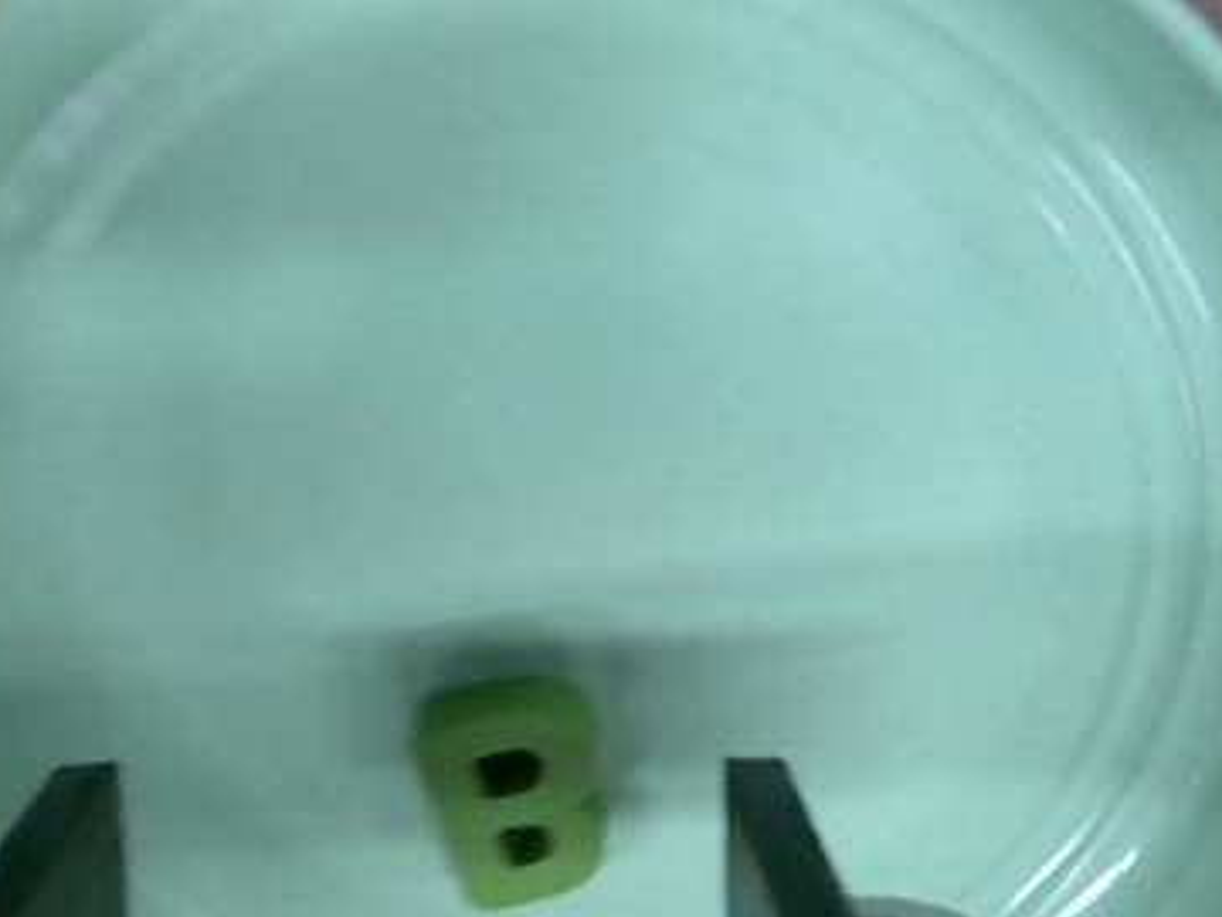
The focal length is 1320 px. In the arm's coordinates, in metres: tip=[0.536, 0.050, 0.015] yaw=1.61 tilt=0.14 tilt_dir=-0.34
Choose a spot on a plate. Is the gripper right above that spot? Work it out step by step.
Plate: at (629, 236)
Where the gripper would land: (430, 753)
Error right in the image: about 0.026 m
Error up in the image: about 0.068 m
Image right, in the arm's axes = (cos(yaw), sin(yaw)) = (cos(1.61), sin(1.61)) = (-0.039, 0.999)
Image up, in the arm's axes = (-sin(yaw), cos(yaw)) = (-0.999, -0.039)
Move = error right * image right + error up * image up = 0.026 * (-0.039, 0.999) + 0.068 * (-0.999, -0.039) = (-0.069, 0.023) m
New position = tip + move = (0.536, 0.050) + (-0.069, 0.023) = (0.467, 0.073) m
Length of the move = sqrt((-0.069)^2 + 0.023^2) = 0.073 m
Lined up (within 0.02 m)? 0.073 >= 0.02, so no
